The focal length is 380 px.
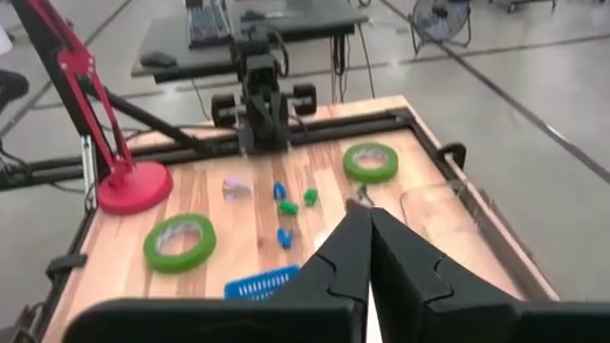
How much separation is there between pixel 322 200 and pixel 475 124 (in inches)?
85.64

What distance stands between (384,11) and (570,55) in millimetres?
2212

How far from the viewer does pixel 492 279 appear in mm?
588

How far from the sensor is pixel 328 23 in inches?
48.40

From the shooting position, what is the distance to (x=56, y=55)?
663mm

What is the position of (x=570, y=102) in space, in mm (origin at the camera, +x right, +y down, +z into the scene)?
(2005, -519, 2677)

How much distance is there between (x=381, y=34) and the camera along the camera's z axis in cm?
400.4

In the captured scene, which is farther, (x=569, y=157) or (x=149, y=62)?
(x=569, y=157)

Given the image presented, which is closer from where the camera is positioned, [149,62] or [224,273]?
[224,273]

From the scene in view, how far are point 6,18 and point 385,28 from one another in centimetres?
406.8

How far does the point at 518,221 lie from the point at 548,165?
0.566 metres

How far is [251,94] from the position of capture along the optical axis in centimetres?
70.6

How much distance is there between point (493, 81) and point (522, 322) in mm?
3463

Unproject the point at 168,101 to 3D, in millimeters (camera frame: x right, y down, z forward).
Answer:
(-1037, -537, 2953)

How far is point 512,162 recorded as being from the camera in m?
2.218

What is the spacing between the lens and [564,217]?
72.87 inches

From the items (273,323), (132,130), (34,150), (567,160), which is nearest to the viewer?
(273,323)

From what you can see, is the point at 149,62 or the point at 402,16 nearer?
the point at 149,62

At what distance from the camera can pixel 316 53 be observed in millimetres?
3567

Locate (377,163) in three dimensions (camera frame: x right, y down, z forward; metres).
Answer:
(0.160, -0.018, 0.821)

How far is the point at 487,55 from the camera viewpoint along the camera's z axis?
11.250 feet

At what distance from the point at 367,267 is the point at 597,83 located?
372.9cm

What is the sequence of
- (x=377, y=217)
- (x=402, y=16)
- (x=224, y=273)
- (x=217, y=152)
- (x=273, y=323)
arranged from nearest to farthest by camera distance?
(x=273, y=323), (x=377, y=217), (x=224, y=273), (x=217, y=152), (x=402, y=16)
